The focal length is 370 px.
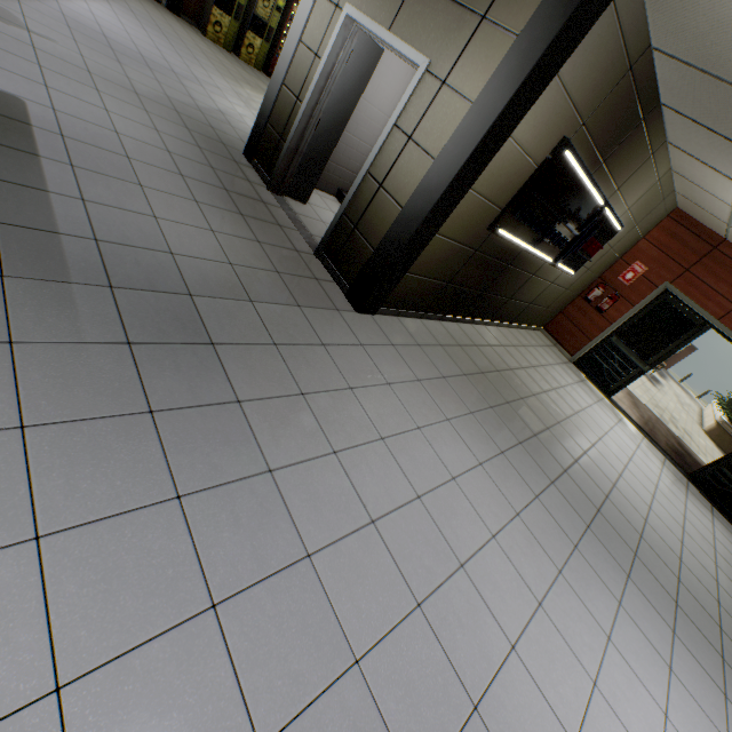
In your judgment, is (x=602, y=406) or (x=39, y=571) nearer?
(x=39, y=571)

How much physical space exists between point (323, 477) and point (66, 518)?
124 cm

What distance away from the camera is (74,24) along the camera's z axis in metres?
5.24

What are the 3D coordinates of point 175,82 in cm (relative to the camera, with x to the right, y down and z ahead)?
(-312, -464, 600)

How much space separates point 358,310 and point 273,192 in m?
2.41

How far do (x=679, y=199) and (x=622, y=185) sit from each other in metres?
2.35

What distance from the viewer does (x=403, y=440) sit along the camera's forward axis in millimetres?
2963

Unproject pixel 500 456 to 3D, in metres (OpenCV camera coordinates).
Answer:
(1.34, 0.91, 3.65)

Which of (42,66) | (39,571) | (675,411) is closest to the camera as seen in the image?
(39,571)

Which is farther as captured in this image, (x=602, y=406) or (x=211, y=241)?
(x=602, y=406)

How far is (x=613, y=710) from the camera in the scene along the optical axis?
230 centimetres

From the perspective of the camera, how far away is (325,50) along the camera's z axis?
4164 millimetres

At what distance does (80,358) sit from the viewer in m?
1.92

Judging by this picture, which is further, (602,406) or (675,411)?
(675,411)

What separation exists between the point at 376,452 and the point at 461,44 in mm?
3489

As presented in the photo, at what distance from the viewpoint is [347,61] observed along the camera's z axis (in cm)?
427

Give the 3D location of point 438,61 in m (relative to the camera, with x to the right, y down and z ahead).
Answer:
(0.65, -2.73, 3.27)

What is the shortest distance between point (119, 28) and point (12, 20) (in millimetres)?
2854

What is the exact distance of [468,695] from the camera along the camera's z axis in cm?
186

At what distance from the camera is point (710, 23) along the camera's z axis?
2.50 metres

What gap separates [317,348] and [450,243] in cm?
195

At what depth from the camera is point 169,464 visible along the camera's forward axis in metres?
1.81

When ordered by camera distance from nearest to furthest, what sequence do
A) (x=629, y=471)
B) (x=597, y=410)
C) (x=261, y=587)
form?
(x=261, y=587) → (x=629, y=471) → (x=597, y=410)
